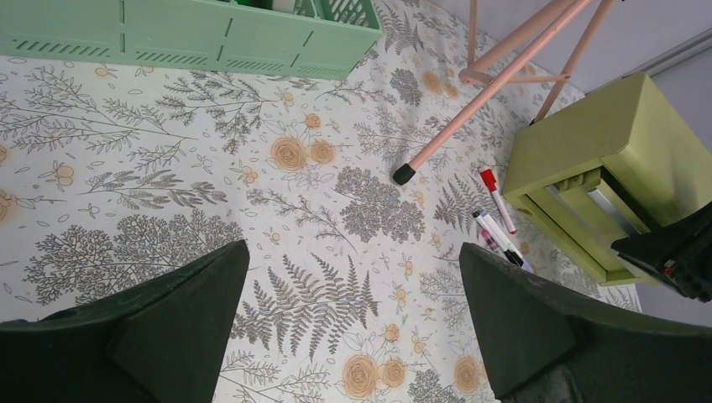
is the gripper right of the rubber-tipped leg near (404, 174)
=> no
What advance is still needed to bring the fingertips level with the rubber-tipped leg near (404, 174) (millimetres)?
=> 232 mm
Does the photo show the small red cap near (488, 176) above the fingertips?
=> yes
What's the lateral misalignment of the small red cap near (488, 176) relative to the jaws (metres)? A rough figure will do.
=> right: 0.20 m
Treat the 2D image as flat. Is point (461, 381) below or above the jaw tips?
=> below
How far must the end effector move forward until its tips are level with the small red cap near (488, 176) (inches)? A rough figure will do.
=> 12 in
